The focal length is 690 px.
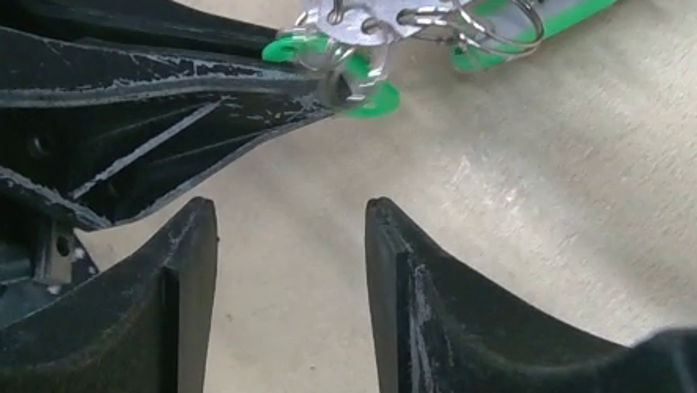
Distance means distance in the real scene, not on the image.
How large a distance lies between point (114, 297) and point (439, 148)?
135mm

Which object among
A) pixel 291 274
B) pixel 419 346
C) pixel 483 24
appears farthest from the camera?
pixel 291 274

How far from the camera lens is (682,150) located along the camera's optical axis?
0.17 m

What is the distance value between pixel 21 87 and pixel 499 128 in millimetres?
125

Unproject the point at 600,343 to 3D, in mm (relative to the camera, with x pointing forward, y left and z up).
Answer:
(81, -28, -17)

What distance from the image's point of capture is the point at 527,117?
18.9 cm

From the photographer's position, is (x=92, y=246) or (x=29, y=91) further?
(x=92, y=246)

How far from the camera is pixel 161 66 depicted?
0.16 meters

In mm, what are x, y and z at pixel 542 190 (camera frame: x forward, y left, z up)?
(190, -52, 2)

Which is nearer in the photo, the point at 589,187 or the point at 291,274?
the point at 589,187

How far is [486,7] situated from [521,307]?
0.296ft

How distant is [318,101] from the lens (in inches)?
7.01

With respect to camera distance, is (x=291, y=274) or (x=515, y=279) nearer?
(x=515, y=279)

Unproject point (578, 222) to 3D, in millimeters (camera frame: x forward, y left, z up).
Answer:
(185, -60, -6)

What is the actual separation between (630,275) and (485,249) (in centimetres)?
4.0

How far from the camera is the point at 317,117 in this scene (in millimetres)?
184

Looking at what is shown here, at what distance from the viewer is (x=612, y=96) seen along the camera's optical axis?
0.17m

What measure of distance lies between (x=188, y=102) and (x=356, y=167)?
74 mm

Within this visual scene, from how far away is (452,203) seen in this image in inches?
8.16

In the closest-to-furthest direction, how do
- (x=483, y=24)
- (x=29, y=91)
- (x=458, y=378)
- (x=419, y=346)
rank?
(x=458, y=378)
(x=419, y=346)
(x=29, y=91)
(x=483, y=24)

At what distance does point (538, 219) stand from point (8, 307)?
1.044 ft

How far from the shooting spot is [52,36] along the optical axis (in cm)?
15.4

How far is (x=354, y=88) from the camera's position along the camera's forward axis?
180 mm
